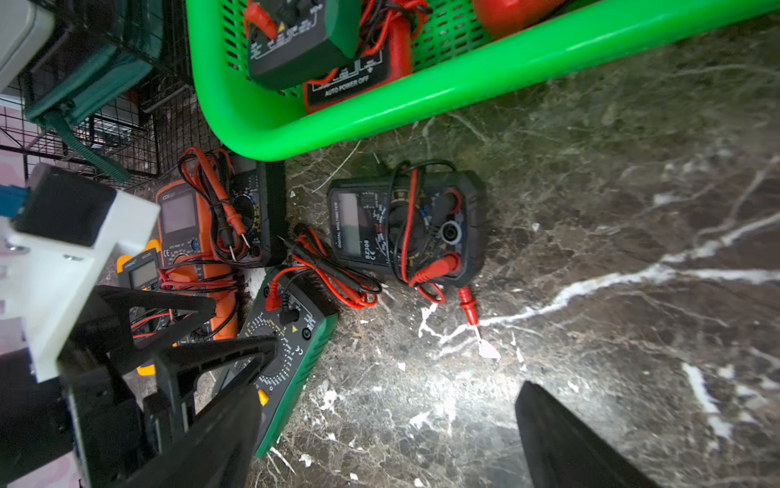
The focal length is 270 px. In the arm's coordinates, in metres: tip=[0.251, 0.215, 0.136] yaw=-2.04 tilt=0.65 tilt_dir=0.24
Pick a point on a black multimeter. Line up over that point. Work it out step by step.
Black multimeter: pixel (406, 227)
Spot straight below the gripper: (460, 318)
Offset right in the picture ≈ -0.022 m
Offset up in the picture ≈ 0.062 m
Picture right, in the arm's axes = (cos(yaw), sin(yaw)) = (cos(-2.04), sin(-2.04)) = (-0.452, -0.892)
Picture up, in the arm's axes = (-sin(yaw), cos(yaw)) = (0.892, -0.452)
Move = offset right × picture right + offset up × picture up = -0.022 × (-0.452, -0.892) + 0.062 × (0.892, -0.452) = (0.065, -0.008) m
Goal = tip + move = (0.251, 0.215) + (0.065, -0.008) = (0.316, 0.207) m
Distance to move = √(0.065² + (-0.008)²) = 0.065 m
Lined up before moving (within 0.02 m)? 0.065 ≥ 0.02, so no
